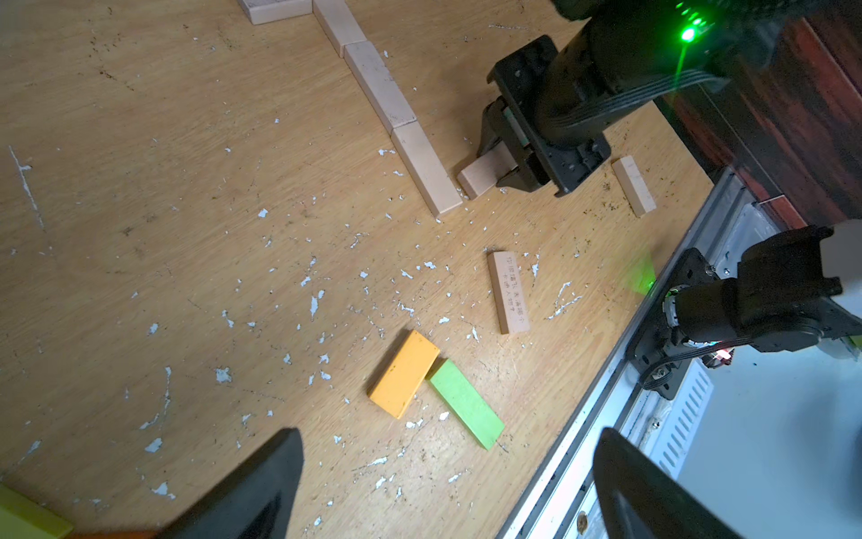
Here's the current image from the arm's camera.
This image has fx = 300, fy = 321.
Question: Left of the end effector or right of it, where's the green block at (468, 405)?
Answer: Looks like right.

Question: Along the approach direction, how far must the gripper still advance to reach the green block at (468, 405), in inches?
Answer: Still 4.6 in.

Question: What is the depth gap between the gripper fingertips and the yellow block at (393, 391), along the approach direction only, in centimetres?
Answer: 10.8 cm forward.

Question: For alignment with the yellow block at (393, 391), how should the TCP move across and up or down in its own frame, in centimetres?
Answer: The in-plane displacement from the gripper axis to the yellow block at (393, 391) amounts to 3.7 cm to the left and 9.5 cm down.

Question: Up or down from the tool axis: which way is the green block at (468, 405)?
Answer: In the gripper frame, the vertical direction toward the green block at (468, 405) is down.

